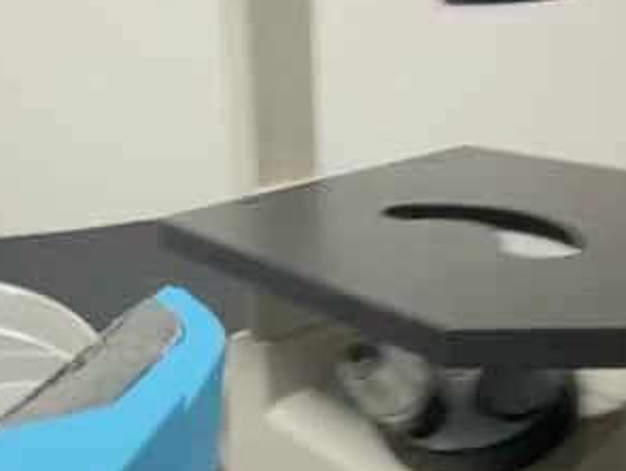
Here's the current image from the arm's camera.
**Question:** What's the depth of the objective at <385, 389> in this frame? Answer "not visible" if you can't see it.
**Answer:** Around 12.7 in

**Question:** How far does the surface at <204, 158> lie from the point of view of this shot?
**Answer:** Around 43.0 in

